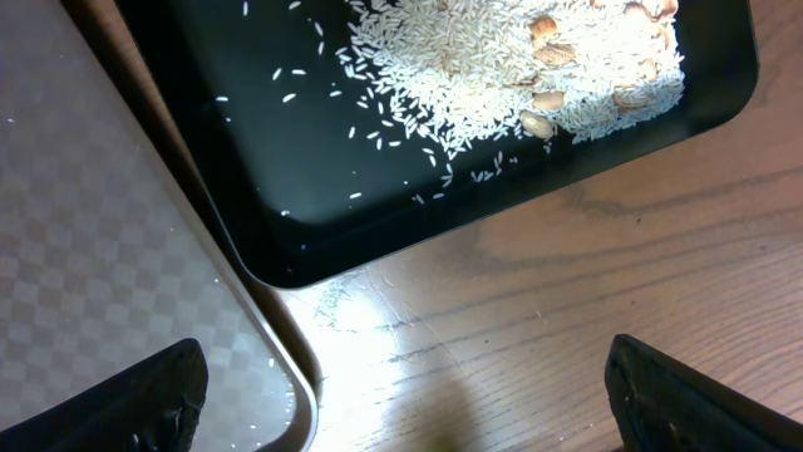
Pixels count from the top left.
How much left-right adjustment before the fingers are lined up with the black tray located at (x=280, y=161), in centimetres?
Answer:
My estimate is 6.6 cm left.
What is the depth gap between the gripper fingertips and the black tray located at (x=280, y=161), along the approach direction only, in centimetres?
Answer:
The black tray located at (x=280, y=161): 14.8 cm.
